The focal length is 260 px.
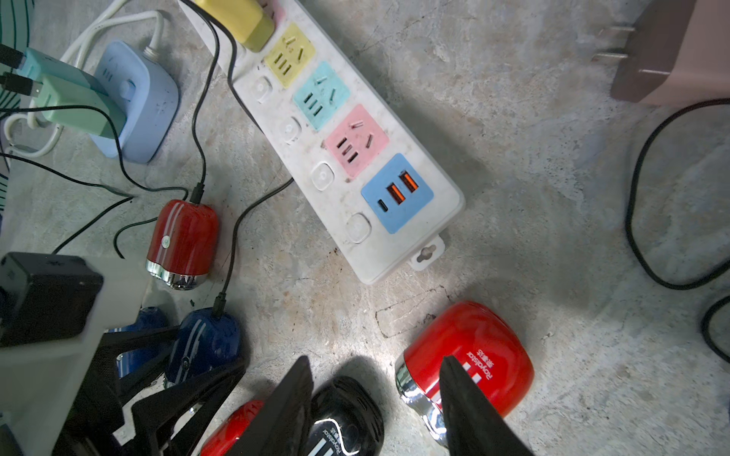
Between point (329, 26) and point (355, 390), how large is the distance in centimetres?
26.4

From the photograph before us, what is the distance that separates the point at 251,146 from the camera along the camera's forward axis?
0.228m

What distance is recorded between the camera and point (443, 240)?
0.569 feet

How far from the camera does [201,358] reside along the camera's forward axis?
0.208 m

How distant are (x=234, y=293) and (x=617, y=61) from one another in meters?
0.310

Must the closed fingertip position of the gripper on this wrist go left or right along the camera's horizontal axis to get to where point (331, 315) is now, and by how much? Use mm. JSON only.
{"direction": "left", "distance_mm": 30}

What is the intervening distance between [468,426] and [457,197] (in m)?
0.101

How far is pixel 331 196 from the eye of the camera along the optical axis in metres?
0.167

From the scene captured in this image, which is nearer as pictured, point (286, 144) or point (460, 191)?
point (460, 191)

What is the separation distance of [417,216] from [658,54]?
0.133m

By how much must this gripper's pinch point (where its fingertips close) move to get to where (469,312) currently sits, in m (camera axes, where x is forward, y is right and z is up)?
(0.052, 0.056, 0.004)

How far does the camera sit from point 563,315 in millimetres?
149

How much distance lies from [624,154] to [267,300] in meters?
0.258

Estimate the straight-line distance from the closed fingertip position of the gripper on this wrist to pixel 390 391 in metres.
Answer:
0.102

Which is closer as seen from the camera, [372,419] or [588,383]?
[588,383]

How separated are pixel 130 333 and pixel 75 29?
0.428 m

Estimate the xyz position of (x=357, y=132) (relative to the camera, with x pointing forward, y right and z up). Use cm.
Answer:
(16.5, -0.8, 5.6)

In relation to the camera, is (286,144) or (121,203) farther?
(121,203)

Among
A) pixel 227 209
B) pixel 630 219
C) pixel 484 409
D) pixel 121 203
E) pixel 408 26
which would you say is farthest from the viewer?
pixel 121 203

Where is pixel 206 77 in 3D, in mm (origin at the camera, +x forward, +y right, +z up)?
(251, -161, 135)

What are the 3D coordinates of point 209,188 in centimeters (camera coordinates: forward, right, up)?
(24.1, -15.2, 3.3)

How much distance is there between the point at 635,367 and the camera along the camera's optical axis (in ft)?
0.450

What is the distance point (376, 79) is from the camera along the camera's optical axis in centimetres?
19.6

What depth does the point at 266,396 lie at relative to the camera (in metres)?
0.212

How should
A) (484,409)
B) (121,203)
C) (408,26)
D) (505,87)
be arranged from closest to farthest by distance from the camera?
1. (484,409)
2. (505,87)
3. (408,26)
4. (121,203)

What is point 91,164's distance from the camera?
0.308 m

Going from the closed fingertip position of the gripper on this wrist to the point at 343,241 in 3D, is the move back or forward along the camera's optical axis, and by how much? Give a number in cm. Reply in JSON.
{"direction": "forward", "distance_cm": 6.7}
